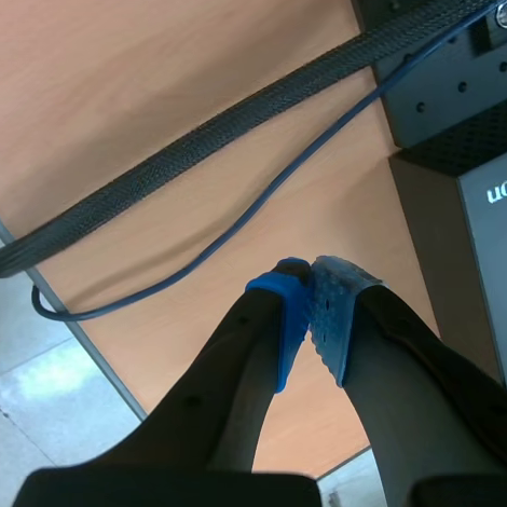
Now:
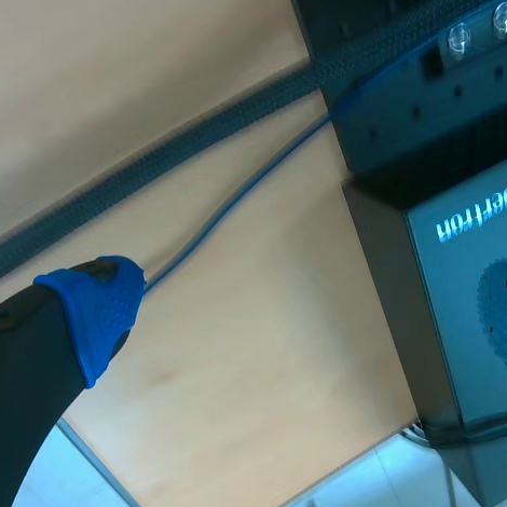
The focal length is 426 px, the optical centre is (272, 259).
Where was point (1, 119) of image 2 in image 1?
[77, 94]
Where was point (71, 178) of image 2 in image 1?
[138, 150]
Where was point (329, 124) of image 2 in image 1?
[377, 100]
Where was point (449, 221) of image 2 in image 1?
[499, 188]
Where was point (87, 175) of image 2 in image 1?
[153, 147]
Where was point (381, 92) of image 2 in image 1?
[429, 67]
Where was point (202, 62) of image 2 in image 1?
[260, 39]
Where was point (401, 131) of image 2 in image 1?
[447, 106]
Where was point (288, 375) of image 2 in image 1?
hidden
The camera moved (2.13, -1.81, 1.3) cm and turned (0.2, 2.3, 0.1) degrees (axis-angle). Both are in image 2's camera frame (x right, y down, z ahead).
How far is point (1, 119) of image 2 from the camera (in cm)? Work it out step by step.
In image 1: (77, 94)
Lens distortion: small
Corrected for the turn = (77, 94) rotated by (-0.2, -2.3, -0.1) degrees = (56, 93)
Parallax in x = 56 - 1 = 55 px
Pixels from centre = 56 - 272 = -216 px
Depth = (focal length * move right - pixels from centre * move ahead) / parallax = (426 * 2.13 - (-216) * 1.3) / 55 = (907.38 - (-280.8)) / 55 = 1188.18 / 55 = 21.6 cm
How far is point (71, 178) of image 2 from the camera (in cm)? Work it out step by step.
In image 1: (138, 150)
Lens distortion: small
Corrected for the turn = (138, 150) rotated by (-0.2, -2.3, -0.1) degrees = (119, 150)
Parallax in x = 119 - 71 = 48 px
Pixels from centre = 119 - 272 = -153 px
Depth = (focal length * move right - pixels from centre * move ahead) / parallax = (426 * 2.13 - (-153) * 1.3) / 48 = (907.38 - (-198.9)) / 48 = 1106.28 / 48 = 23.0 cm
